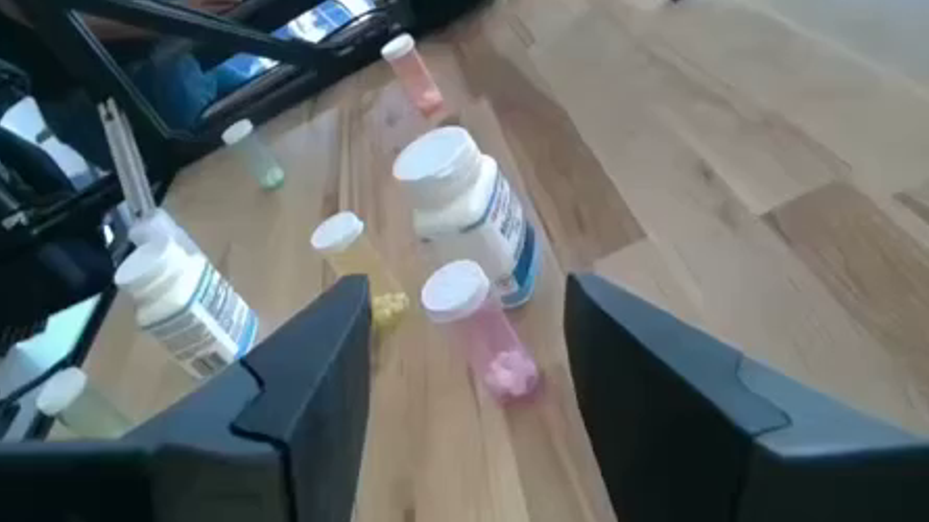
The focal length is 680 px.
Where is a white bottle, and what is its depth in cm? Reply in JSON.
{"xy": [195, 316], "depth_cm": 37.1}
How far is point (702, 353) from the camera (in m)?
0.076
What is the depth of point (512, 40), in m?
0.586
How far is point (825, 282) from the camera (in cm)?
25.3
